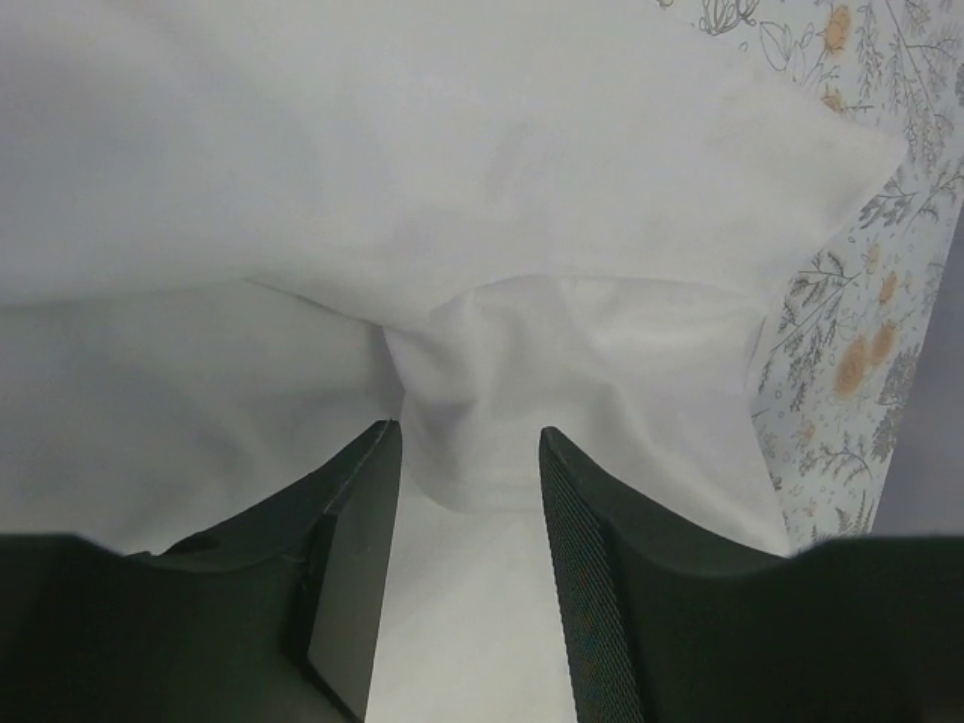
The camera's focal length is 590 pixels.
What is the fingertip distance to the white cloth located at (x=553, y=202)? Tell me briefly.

The fingertips are 3.3 in from the white cloth.

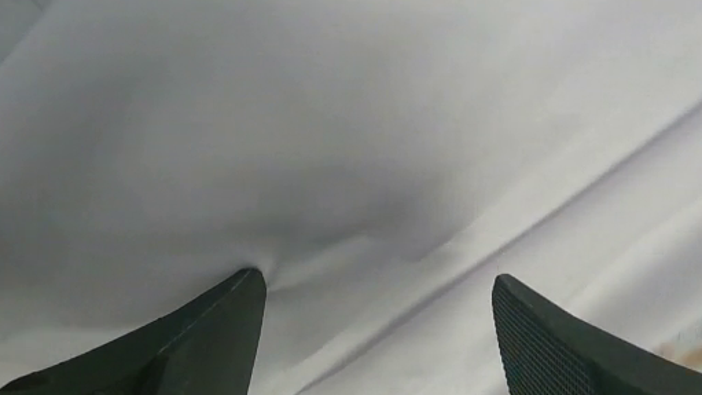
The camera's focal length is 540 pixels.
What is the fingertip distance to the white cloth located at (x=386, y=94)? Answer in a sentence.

The fingertips are 2.0 in from the white cloth located at (x=386, y=94).

